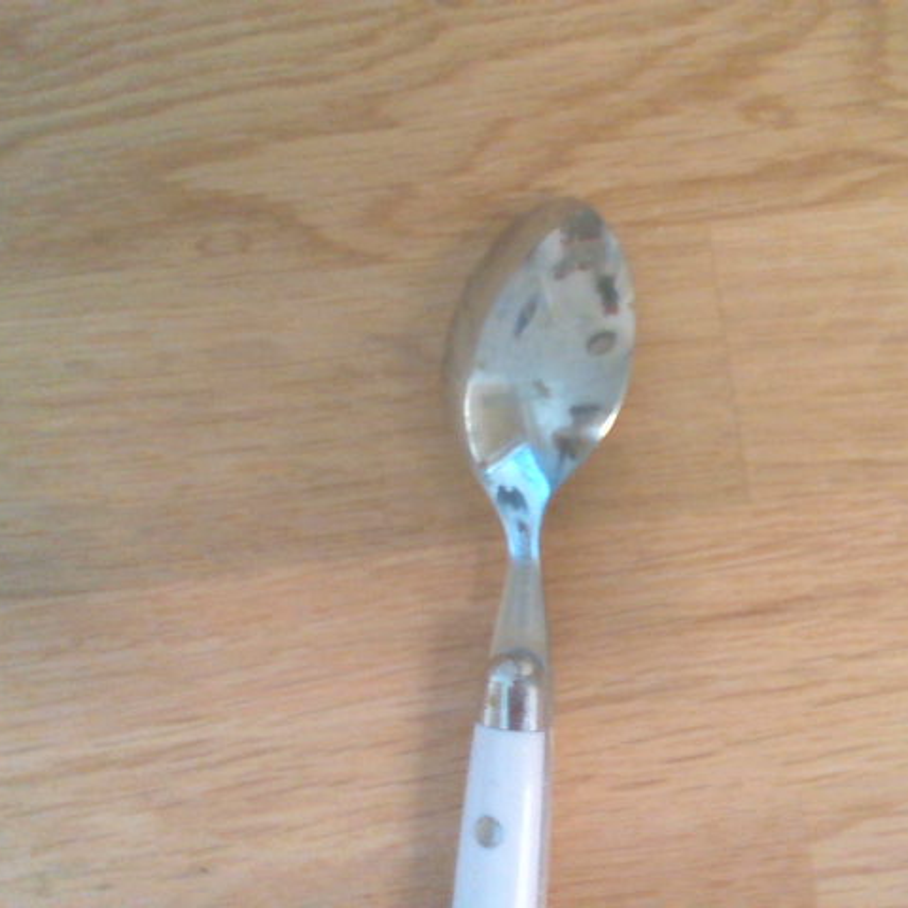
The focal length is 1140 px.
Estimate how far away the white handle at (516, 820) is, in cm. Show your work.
Real size ≈ 1.4 cm
Edge pixels: (463, 815), (546, 824)
Apparent size = √((546 - 463)² + (824 - 815)²) = 83 px
Distance from the camera = focal length × real size / apparent size = 1140 × 1.4 / 83 = 19.2 cm
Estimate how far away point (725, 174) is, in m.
0.207
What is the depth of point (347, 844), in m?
0.200
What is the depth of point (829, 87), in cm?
20.8
